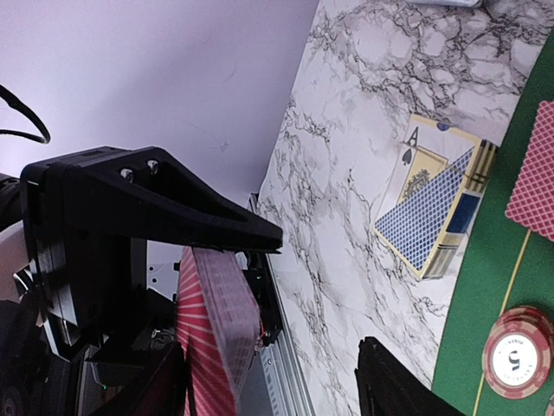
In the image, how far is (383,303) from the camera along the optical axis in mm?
217

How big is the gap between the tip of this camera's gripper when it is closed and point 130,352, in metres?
0.07

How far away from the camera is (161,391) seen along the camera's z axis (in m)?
0.07

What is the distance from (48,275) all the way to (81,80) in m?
0.48

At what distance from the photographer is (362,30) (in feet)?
0.92

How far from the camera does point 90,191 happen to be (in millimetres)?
86

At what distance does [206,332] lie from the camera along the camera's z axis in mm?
71

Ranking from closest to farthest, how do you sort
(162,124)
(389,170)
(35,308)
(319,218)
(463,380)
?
(35,308), (463,380), (389,170), (319,218), (162,124)

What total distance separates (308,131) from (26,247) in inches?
14.11

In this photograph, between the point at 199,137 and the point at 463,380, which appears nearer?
the point at 463,380

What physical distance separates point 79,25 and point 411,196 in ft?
1.77

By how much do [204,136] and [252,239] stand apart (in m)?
0.48

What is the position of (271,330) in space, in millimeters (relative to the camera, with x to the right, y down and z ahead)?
(2, 186, 419)

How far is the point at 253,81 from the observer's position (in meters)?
0.50

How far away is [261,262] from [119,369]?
1.313ft

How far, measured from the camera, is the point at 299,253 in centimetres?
37.8

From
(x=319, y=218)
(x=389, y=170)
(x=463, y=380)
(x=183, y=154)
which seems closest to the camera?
(x=463, y=380)

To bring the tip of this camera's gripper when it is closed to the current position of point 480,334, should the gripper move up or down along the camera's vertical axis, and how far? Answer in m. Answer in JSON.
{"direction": "down", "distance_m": 0.020}

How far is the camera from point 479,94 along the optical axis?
0.481ft

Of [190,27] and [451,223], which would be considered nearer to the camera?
[451,223]

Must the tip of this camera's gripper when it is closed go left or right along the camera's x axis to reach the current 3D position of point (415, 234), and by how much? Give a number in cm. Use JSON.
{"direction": "right", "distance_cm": 9.0}

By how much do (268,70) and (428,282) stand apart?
44.0cm

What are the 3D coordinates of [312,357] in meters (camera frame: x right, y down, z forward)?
(0.049, 0.172, 0.308)

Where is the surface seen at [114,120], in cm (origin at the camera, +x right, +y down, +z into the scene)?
(-28.9, -15.8, 49.0)

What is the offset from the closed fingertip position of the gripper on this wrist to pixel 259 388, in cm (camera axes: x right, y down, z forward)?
(-2.0, 27.0, 36.6)

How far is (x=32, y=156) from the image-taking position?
0.48m
